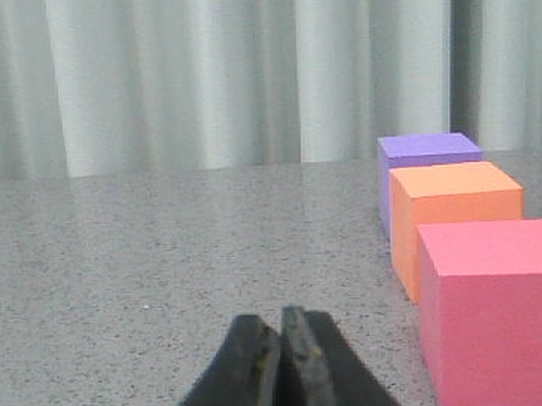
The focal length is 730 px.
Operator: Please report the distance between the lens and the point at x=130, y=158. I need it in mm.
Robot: 734 mm
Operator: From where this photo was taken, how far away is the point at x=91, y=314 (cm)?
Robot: 40.9 cm
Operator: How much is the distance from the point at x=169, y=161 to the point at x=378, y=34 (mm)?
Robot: 243 mm
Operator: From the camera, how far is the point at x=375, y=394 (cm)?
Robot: 8.9 cm
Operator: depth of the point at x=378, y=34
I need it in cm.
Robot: 69.9 cm
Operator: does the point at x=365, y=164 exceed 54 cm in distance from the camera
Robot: yep
